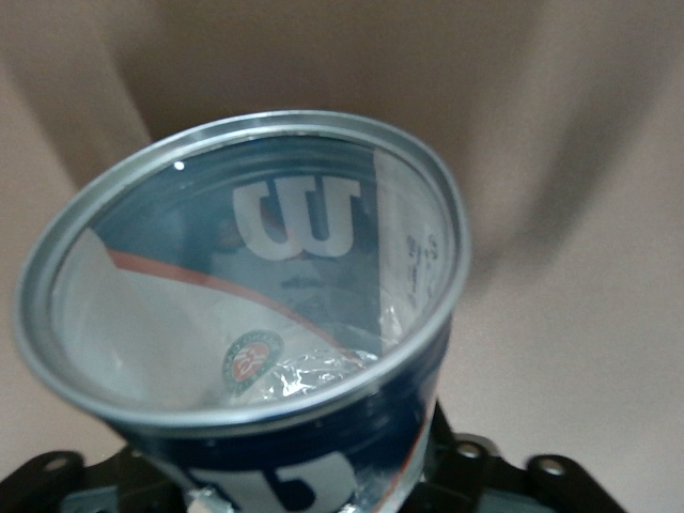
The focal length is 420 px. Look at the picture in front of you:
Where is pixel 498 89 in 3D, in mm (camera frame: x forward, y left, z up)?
(92, -34, 38)

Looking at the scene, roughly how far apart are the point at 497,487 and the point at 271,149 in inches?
4.10

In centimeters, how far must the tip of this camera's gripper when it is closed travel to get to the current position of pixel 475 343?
6.9

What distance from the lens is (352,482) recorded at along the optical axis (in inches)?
3.64

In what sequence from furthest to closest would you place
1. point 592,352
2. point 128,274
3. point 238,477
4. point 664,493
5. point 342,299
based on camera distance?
1. point 664,493
2. point 592,352
3. point 342,299
4. point 128,274
5. point 238,477

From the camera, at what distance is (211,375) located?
129mm

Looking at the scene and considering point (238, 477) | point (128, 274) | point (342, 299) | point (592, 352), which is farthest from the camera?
point (592, 352)

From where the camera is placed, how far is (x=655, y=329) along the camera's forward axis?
6.19 inches

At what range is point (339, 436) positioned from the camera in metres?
0.083

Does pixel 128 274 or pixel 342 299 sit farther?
pixel 342 299

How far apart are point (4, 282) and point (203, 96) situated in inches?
4.20

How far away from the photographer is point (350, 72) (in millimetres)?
90

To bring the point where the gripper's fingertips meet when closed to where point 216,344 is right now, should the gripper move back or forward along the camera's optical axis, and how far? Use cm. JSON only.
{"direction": "back", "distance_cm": 3.4}

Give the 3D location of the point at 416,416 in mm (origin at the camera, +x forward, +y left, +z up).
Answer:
(98, -17, -37)

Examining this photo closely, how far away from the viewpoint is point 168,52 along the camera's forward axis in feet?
0.288

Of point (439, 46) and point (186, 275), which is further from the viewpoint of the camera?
point (186, 275)

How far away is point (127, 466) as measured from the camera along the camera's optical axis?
0.342ft

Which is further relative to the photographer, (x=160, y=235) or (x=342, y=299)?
(x=342, y=299)

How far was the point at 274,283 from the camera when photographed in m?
0.135

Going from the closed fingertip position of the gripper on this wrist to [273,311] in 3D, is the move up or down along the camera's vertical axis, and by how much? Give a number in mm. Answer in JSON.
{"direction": "up", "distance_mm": 45}

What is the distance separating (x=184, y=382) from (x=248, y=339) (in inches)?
0.92

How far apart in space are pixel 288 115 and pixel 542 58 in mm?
58

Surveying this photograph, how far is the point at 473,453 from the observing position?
0.109 meters

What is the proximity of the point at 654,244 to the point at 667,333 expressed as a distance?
5.7cm

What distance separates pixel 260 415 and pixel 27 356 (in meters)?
0.052

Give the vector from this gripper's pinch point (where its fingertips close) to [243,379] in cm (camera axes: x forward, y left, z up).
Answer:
(-3.0, 2.3, 2.4)

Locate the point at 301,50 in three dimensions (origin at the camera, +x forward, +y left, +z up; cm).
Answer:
(8.7, 0.9, 4.4)
